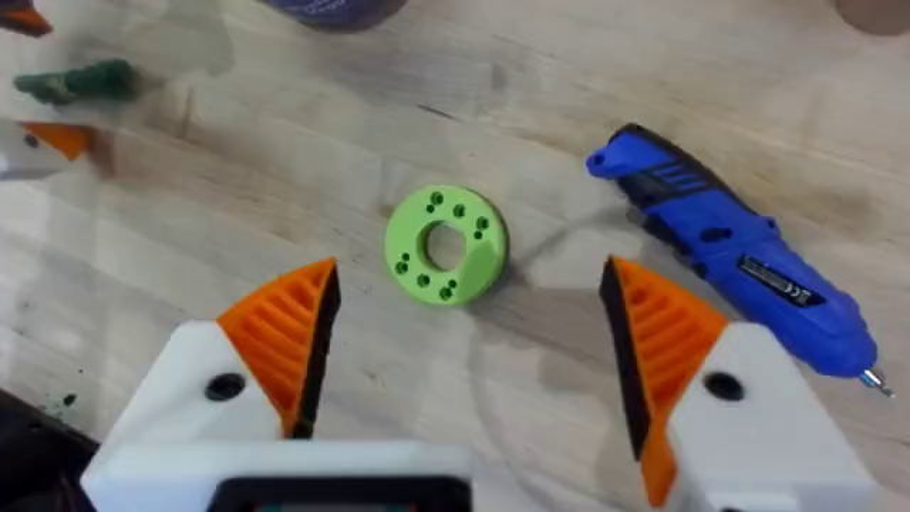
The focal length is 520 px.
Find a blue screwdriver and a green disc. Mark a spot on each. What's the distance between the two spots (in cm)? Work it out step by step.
Blue screwdriver: pixel (725, 239), depth ~ 31.4 cm
Green disc: pixel (437, 205), depth ~ 37.6 cm
Difference in the image plane ~ 17.9 cm
Depth difference = 37.6 - 31.4 = 6.2 cm
Straight-line distance = sqrt(difference in the image plane**2 + depth difference**2) = sqrt(17.9**2 + 6.2**2) = 18.9 cm
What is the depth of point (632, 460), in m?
0.37
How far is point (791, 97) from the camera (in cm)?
34.1
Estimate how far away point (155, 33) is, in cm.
45.4
